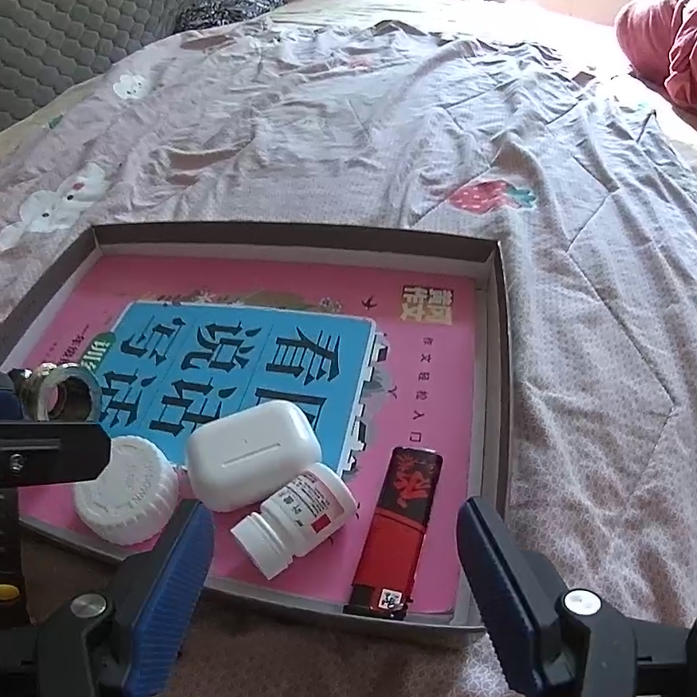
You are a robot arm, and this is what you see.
If a divider were set up midway between the white cap located at (128, 504) and the small white bottle located at (310, 507), which compartment would the small white bottle located at (310, 507) end up in, from the camera's view: right or left? Right
Imagine showing someone this image flipped left-to-right; which object would they see farther left, the white cap located at (128, 504) or the small white bottle located at (310, 507)? The small white bottle
